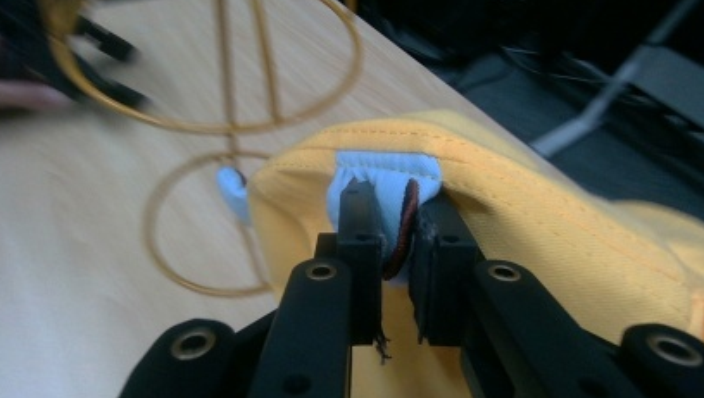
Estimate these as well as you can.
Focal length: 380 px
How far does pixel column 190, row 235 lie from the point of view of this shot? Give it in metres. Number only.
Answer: 0.330
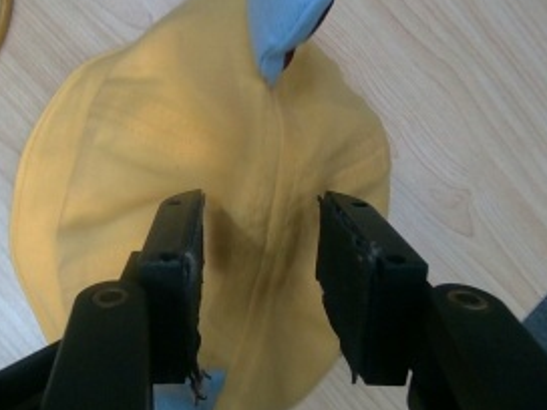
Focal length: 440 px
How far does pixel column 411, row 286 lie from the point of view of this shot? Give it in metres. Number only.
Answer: 0.077
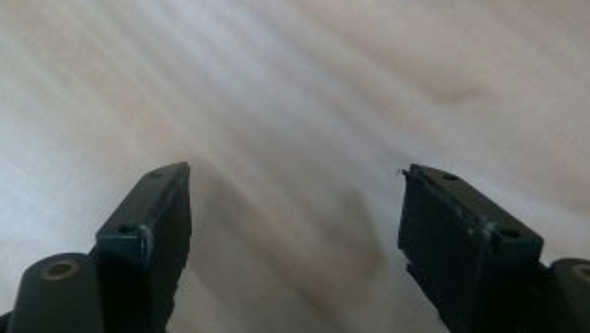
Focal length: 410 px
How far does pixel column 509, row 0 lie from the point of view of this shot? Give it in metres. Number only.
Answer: 0.142
